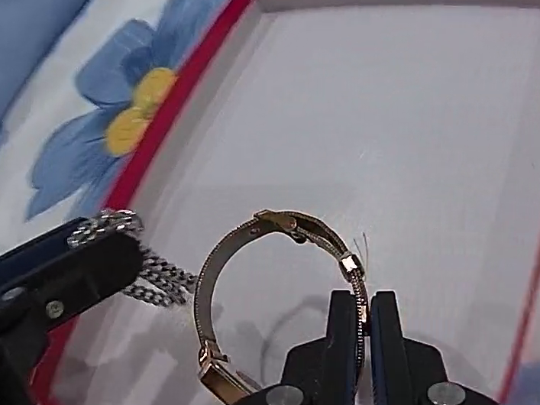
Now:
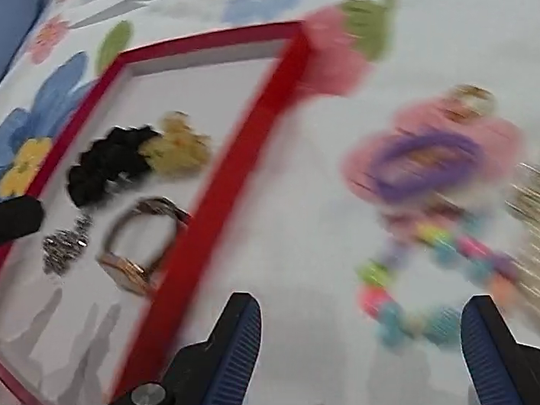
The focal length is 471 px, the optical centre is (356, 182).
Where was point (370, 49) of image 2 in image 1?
out of view
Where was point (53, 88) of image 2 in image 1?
out of view
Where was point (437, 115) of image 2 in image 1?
out of view
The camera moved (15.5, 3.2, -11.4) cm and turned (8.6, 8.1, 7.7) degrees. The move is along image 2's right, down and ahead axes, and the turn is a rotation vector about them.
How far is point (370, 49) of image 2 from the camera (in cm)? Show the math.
Match in image 1: out of view, so can't triangulate
Estimated depth ~ 28.6 cm
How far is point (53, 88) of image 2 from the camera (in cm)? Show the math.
Match in image 1: out of view, so can't triangulate
Estimated depth ~ 44.8 cm
